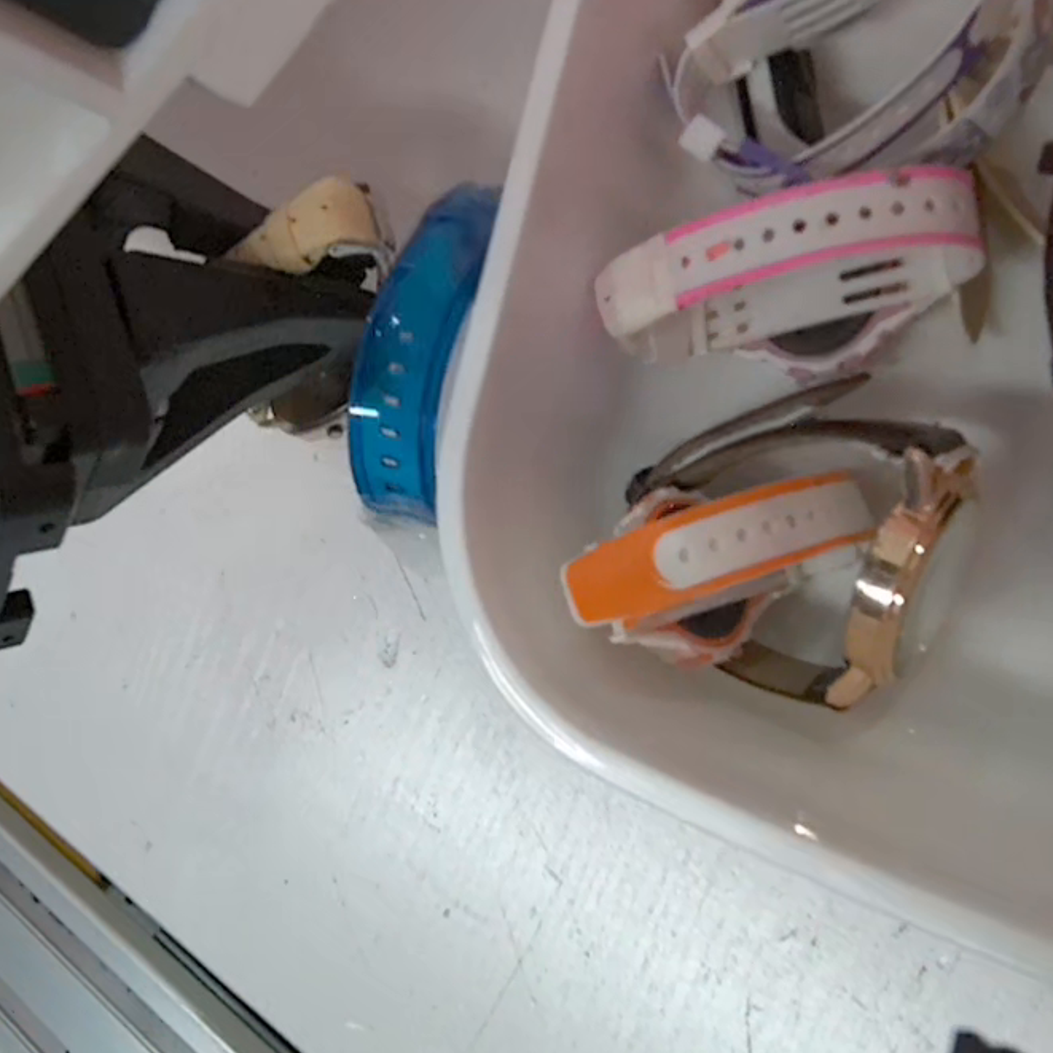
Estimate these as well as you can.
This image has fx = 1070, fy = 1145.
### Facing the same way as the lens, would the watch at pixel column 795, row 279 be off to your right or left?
right

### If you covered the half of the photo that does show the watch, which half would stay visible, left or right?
left

